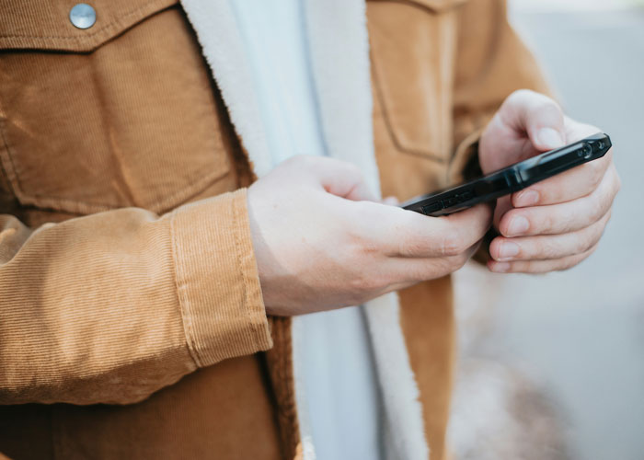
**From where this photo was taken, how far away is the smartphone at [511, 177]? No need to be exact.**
It's about 15 inches away.

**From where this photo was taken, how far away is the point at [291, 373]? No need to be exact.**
It's about 20 inches away.

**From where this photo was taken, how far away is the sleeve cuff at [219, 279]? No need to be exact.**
It's about 16 inches away.

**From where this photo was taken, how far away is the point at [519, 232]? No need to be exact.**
It's about 17 inches away.

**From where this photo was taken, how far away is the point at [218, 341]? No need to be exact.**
It's about 17 inches away.

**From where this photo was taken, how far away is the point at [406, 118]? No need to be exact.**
It's about 23 inches away.

